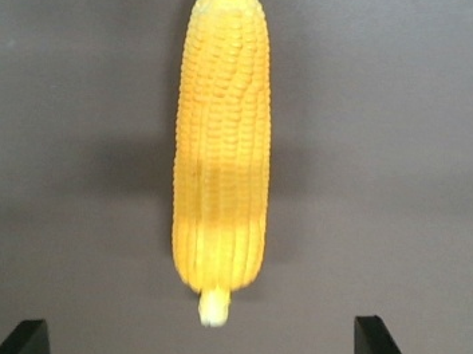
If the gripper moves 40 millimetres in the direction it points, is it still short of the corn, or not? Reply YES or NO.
YES

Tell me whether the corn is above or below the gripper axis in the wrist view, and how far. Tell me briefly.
That's 67 millimetres up, gripper frame.

